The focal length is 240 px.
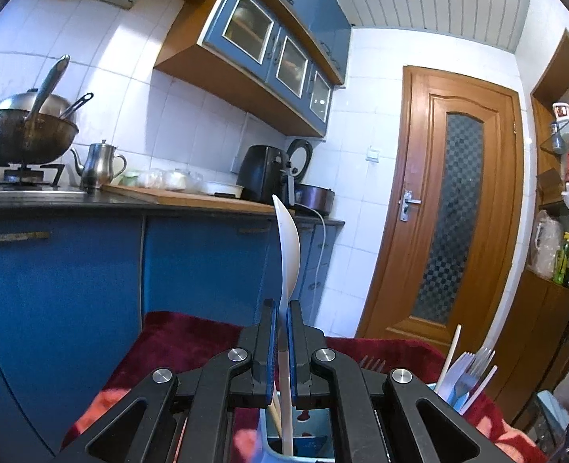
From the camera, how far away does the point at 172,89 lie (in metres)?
0.85

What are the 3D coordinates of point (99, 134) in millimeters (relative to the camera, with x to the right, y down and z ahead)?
(-662, -359, 645)

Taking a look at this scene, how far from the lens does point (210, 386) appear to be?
0.199 feet

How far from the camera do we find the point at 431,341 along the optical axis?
1.19m

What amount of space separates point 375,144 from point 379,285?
861 mm

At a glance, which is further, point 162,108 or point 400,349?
point 162,108

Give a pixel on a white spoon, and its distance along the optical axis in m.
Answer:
(288,264), 0.111 m

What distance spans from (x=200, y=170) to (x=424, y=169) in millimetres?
1225

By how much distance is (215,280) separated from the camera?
65.0 centimetres

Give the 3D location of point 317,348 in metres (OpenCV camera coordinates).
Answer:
(0.013, 0.044, 0.084)

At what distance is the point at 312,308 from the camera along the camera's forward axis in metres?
1.43

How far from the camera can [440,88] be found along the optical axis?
1.13 m

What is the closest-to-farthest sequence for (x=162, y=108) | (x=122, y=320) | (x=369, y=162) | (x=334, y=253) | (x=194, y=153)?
1. (x=122, y=320)
2. (x=162, y=108)
3. (x=194, y=153)
4. (x=369, y=162)
5. (x=334, y=253)

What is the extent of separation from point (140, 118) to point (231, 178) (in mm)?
624

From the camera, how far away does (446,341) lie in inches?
44.90

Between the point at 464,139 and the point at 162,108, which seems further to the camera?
the point at 464,139

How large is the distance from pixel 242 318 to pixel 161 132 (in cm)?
81.7

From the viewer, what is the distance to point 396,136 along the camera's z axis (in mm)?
1318
